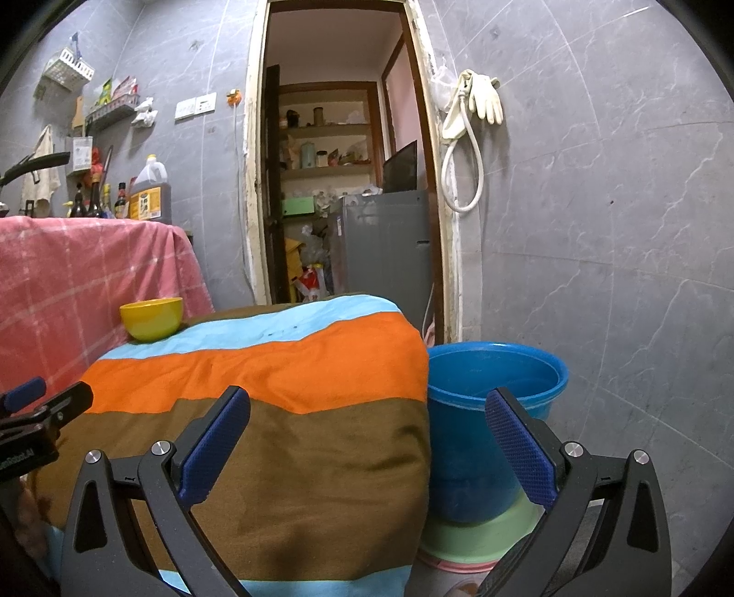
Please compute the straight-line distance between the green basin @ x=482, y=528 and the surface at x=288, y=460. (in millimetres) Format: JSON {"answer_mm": 477}
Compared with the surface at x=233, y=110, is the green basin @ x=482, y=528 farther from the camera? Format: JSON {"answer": false}
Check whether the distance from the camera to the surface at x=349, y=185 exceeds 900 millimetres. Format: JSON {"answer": true}
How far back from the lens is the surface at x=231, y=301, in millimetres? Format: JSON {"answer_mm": 897}
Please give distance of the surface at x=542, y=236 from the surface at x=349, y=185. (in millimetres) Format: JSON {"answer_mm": 1793}
